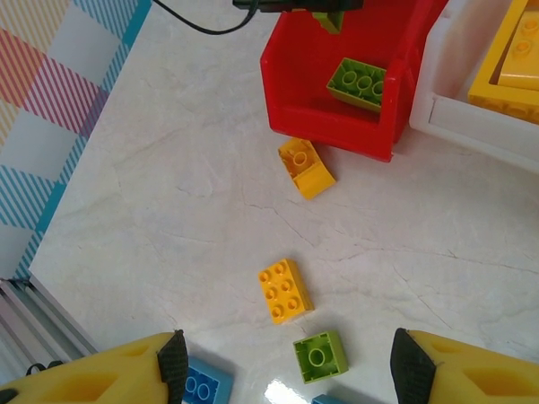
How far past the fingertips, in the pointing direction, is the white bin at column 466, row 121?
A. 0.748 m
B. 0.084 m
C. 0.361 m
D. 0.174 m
D
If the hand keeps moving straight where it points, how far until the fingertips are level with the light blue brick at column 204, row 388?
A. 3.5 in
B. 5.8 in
B
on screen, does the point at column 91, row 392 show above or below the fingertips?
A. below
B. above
A
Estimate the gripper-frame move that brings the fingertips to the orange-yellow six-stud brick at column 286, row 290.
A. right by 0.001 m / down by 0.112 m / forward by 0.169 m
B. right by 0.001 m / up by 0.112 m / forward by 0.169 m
A
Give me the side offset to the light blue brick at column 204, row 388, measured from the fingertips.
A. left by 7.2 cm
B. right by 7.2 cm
A
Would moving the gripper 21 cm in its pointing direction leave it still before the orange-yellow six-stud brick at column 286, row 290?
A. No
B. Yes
A
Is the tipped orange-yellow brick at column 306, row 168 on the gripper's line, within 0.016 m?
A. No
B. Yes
A
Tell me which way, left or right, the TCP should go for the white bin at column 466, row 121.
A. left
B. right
B
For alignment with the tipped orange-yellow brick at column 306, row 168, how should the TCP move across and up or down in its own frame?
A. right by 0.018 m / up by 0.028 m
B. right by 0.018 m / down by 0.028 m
B
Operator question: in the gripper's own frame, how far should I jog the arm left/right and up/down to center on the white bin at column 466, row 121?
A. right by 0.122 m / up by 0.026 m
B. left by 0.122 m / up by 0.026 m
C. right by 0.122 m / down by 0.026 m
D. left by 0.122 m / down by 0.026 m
A
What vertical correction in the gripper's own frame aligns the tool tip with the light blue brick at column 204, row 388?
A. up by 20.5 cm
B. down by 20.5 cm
B
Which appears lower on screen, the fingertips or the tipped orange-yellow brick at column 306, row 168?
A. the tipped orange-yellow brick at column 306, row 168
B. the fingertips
B
